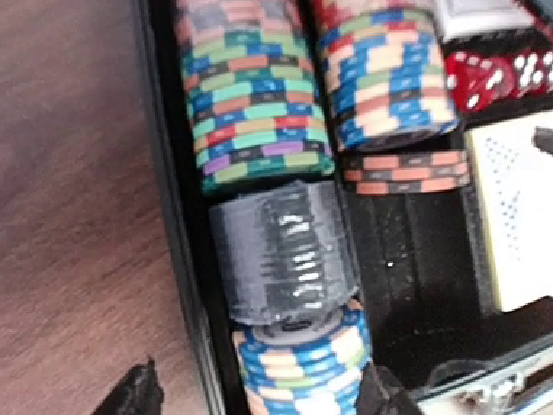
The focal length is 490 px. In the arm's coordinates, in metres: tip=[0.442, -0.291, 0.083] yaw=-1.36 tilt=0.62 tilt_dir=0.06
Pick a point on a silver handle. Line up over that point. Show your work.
Silver handle: pixel (504, 402)
Spot straight below the gripper: (246, 352)
Offset right in the picture ≈ 0.098 m
Offset up in the picture ≈ -0.034 m
Picture right, in the arm's axes = (cos(yaw), sin(yaw)) = (cos(-1.36), sin(-1.36)) = (0.209, -0.978)
Picture up, in the arm's axes = (-sin(yaw), cos(yaw)) = (0.978, 0.209)
Move = offset right × picture right + offset up × picture up = 0.098 × (0.209, -0.978) + (-0.034) × (0.978, 0.209) = (-0.013, -0.103) m
New position = tip + move = (0.442, -0.291) + (-0.013, -0.103) = (0.429, -0.394) m
Length of the move = √((-0.013)² + (-0.103)²) = 0.104 m
Lined up to begin with (within 0.02 m)? 0.104 ≥ 0.02, so no
